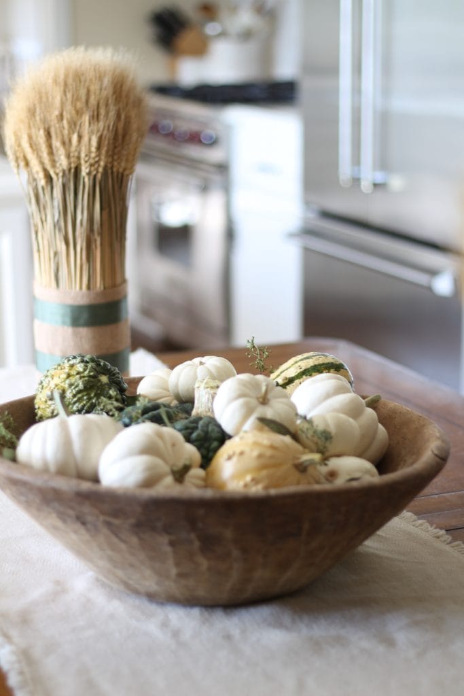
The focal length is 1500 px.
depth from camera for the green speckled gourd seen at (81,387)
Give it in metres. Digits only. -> 1.41
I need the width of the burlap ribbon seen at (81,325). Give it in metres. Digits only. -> 0.07
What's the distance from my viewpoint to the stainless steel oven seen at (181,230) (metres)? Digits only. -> 4.23
